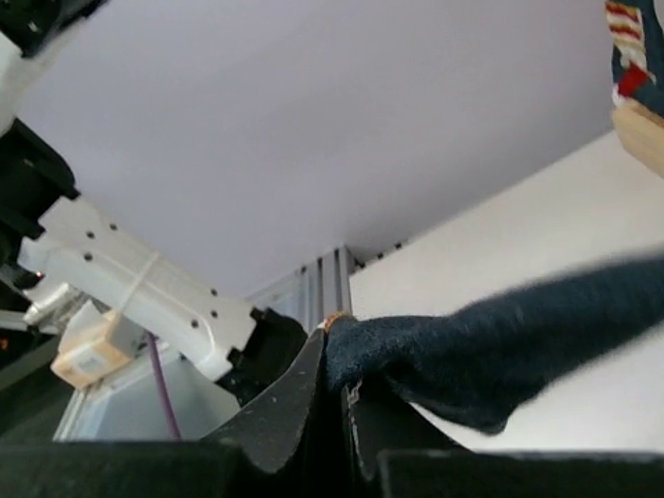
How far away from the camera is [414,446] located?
7.4 cm

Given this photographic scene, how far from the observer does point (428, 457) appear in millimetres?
34

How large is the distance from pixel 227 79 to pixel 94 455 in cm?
68.4

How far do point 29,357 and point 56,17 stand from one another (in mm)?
2818

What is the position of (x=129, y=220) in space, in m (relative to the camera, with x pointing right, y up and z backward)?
(-0.289, 0.040, -0.783)

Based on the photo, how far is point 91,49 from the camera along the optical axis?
64.9 cm

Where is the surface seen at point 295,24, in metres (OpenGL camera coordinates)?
(-0.042, 0.261, -0.637)

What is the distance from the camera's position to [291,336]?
50.2cm

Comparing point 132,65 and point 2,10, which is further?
point 132,65

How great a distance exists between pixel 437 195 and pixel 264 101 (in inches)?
10.65

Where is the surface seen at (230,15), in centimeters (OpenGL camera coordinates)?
(-11.6, 26.7, -63.1)

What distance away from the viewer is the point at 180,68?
26.10 inches

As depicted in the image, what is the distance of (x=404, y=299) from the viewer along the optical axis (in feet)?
2.114

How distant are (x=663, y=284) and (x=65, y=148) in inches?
29.62

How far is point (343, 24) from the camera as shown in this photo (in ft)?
2.093

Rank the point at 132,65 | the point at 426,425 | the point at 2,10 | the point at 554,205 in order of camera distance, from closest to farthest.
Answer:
1. the point at 426,425
2. the point at 2,10
3. the point at 554,205
4. the point at 132,65

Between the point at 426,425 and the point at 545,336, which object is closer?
the point at 426,425

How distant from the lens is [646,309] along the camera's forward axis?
10.8 centimetres

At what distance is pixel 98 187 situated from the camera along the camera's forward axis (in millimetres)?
753

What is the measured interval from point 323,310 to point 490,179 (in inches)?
11.67

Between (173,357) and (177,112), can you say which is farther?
(173,357)

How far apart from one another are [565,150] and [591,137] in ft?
0.120

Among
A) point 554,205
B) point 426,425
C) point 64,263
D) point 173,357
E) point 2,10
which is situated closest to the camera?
point 426,425
